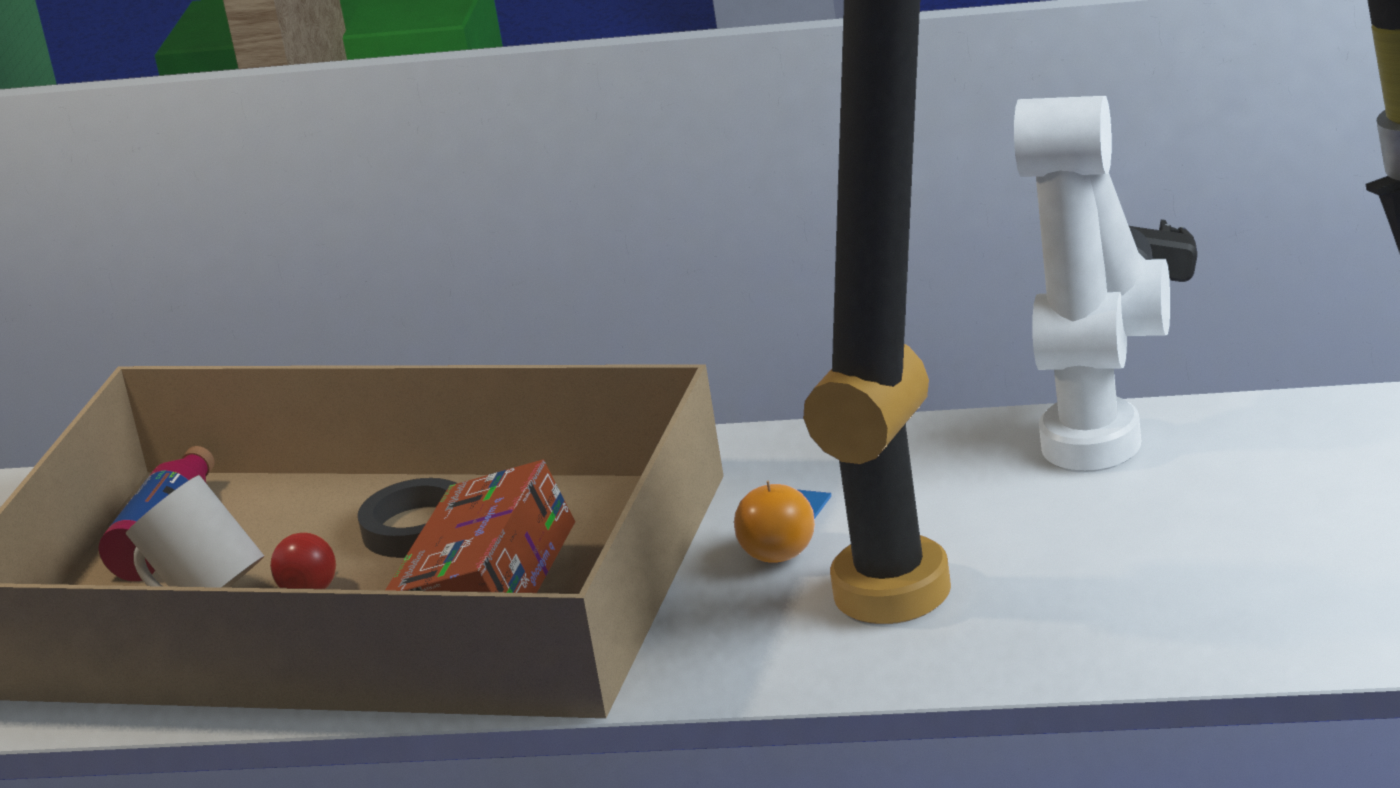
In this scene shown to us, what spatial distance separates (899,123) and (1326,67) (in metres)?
0.813

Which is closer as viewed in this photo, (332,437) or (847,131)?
(847,131)

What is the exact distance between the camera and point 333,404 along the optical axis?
3.139 metres

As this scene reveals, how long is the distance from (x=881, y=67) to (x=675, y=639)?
56.9 cm

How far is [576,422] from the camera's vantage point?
3077mm

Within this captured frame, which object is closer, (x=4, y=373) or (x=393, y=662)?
(x=393, y=662)

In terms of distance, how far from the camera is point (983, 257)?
11.133ft

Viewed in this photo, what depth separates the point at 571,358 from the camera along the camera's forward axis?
3515 mm

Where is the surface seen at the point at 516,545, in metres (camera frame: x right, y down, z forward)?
(-0.161, 0.133, 2.860)

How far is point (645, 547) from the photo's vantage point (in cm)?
284.0

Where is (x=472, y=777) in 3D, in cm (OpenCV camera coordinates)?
(-26.5, 44.7, 380.5)

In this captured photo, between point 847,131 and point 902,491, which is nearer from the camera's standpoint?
point 847,131

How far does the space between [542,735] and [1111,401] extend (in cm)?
62.6

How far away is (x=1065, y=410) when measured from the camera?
298.1 centimetres

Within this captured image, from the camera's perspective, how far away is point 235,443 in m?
3.192

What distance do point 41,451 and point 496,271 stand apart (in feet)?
1.929

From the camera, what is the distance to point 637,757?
12.338 ft
